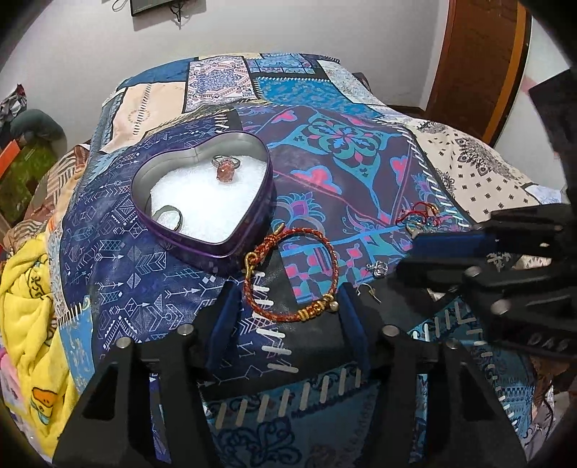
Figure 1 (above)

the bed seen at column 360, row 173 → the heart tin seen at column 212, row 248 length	139 millimetres
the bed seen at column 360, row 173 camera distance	182 millimetres
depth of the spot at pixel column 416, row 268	114 millimetres
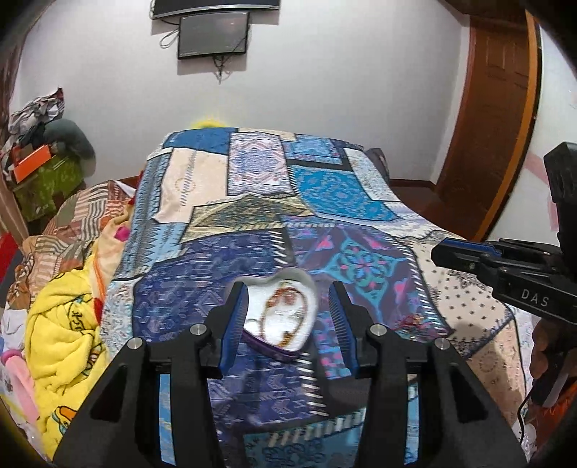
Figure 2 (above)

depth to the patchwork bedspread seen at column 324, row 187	604 millimetres
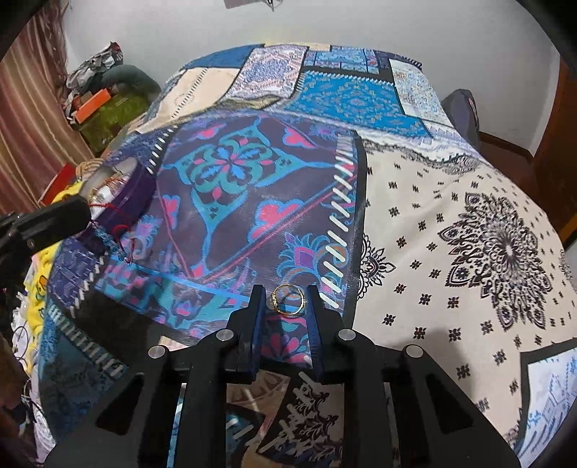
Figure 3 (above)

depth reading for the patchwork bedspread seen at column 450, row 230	113 millimetres
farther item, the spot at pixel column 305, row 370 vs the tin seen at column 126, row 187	the tin seen at column 126, row 187
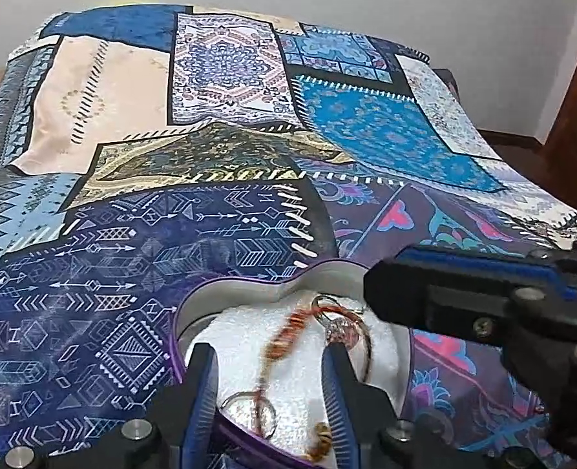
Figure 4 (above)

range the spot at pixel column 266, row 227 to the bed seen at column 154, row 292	69 millimetres
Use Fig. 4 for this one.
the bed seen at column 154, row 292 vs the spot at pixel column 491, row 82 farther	the spot at pixel column 491, row 82
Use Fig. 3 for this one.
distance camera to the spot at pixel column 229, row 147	184 millimetres
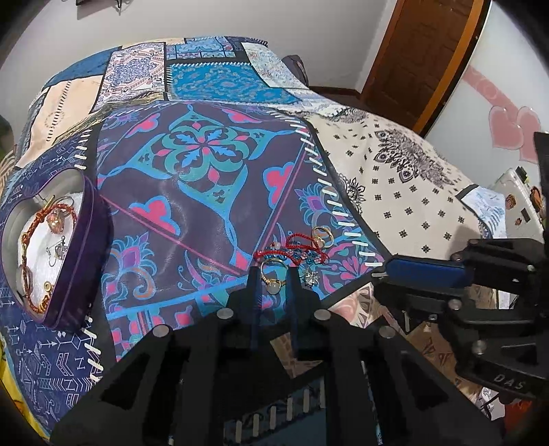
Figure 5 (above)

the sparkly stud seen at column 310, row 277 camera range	131 millimetres
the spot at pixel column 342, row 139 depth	194 millimetres
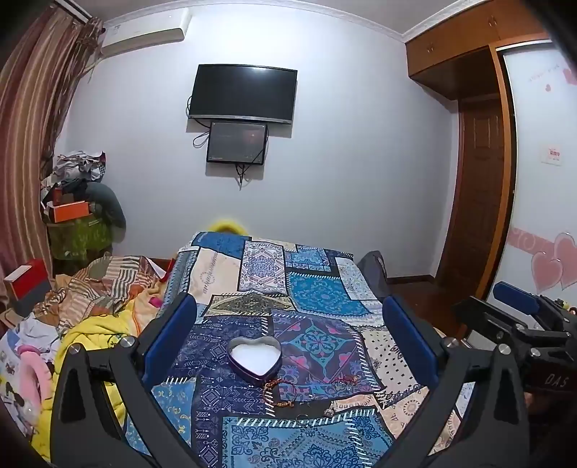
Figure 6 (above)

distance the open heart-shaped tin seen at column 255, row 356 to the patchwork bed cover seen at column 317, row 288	470 millimetres
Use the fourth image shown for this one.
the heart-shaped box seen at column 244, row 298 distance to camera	170 millimetres
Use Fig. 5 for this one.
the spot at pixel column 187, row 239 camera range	122 millimetres
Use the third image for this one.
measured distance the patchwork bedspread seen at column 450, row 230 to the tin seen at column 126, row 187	252 millimetres
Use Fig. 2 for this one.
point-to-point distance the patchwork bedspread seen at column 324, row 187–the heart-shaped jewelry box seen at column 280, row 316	457 millimetres
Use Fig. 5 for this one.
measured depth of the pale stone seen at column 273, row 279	127 millimetres
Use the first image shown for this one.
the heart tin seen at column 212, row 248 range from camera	106 millimetres
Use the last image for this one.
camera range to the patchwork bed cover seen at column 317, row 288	788 millimetres
